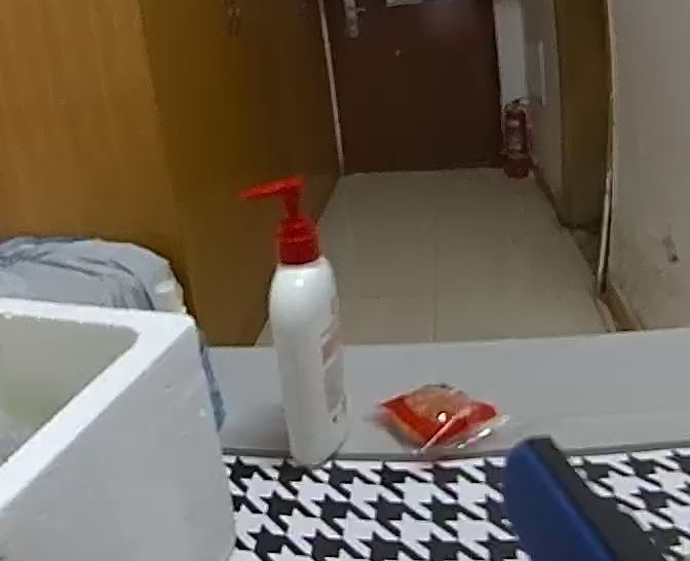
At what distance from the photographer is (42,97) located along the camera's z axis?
141.0 centimetres

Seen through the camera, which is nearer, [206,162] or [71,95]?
[71,95]

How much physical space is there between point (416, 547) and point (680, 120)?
138.1 centimetres

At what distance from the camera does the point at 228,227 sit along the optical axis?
74.26 inches

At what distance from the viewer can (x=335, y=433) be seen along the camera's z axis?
44.0 centimetres

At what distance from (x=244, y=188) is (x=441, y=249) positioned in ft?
3.475

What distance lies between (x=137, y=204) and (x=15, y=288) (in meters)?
0.371

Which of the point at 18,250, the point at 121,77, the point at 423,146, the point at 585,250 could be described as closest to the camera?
the point at 121,77

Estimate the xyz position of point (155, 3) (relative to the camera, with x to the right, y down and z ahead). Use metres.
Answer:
(-0.445, -0.678, 1.379)

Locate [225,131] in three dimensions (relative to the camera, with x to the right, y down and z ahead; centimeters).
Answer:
(-36.2, -46.1, 187.7)

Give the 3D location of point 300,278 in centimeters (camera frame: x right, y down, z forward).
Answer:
(-2.8, -0.1, 39.6)

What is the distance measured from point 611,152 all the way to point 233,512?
1.968m

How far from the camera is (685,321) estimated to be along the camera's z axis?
1408mm

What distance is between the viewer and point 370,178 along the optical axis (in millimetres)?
3910

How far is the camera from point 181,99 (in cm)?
154.0

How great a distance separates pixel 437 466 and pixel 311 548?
10.9cm

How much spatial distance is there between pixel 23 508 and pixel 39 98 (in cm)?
148.8

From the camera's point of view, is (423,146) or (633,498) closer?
(633,498)

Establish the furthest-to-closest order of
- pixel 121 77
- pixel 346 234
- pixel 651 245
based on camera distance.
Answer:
pixel 346 234 → pixel 651 245 → pixel 121 77

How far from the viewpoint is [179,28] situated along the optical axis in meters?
1.528

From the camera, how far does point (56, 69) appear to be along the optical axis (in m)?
1.374

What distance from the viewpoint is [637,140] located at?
171.9cm

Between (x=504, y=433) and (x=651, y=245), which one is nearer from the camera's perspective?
(x=504, y=433)
